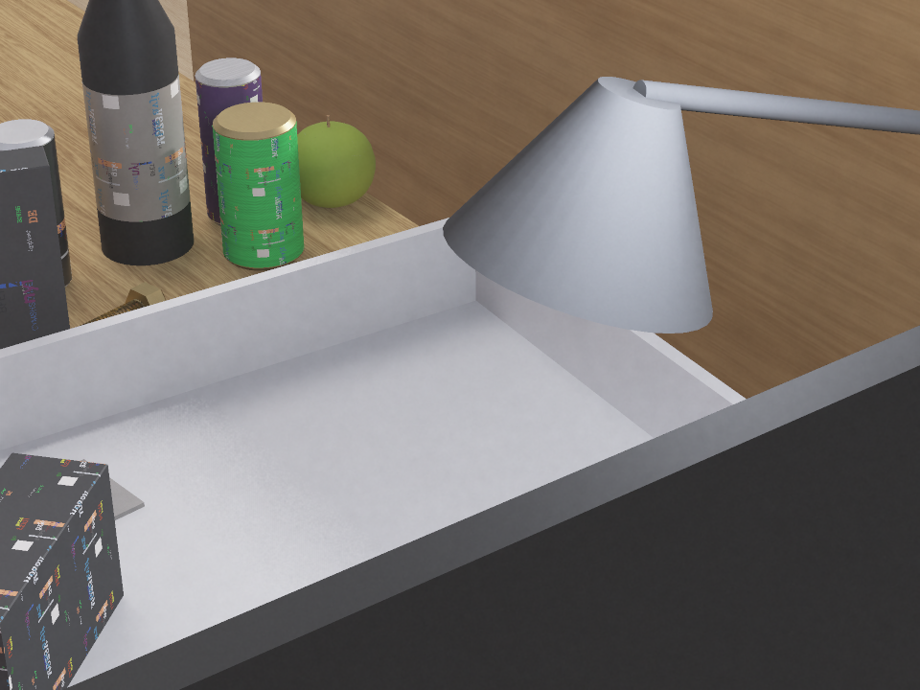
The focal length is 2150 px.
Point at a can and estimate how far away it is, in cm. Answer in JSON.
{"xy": [259, 185], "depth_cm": 168.8}
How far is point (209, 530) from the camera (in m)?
1.415
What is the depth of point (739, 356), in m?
2.061
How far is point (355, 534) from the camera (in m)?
1.408
